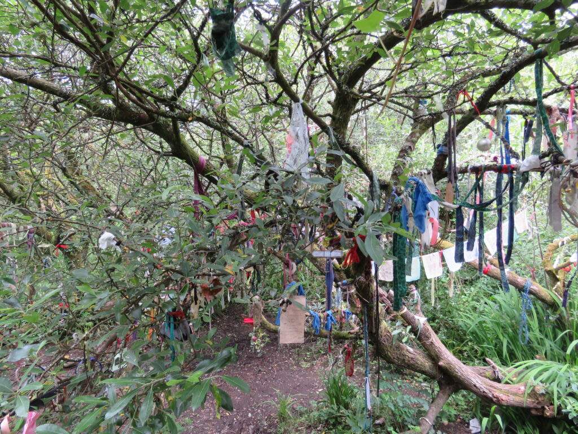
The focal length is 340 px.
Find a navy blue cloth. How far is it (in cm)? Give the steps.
Location: (417, 204)
Edge pixels: (419, 179), (419, 231)
Apparent size = 231 - 179 = 52 px
Physical size ≈ 26.4 cm
Depth = focal length × physical size / apparent size = 340 × 26.4 / 52 = 172.6 cm
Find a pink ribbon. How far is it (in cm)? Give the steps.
Location: (197, 183)
Edge pixels: (195, 218), (200, 155)
Apparent size = √((200 - 195)² + (218 - 155)²) = 63 px
Physical size ≈ 38.6 cm
Depth = focal length × physical size / apparent size = 340 × 38.6 / 63 = 208.3 cm
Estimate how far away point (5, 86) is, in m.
2.544
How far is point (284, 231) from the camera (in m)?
1.643
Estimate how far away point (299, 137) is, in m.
1.682
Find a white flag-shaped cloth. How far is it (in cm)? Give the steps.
Location: (298, 143)
Edge pixels: (298, 102), (303, 177)
Apparent size = √((303 - 298)² + (177 - 102)²) = 75 px
Physical size ≈ 37.1 cm
Depth = focal length × physical size / apparent size = 340 × 37.1 / 75 = 168.2 cm
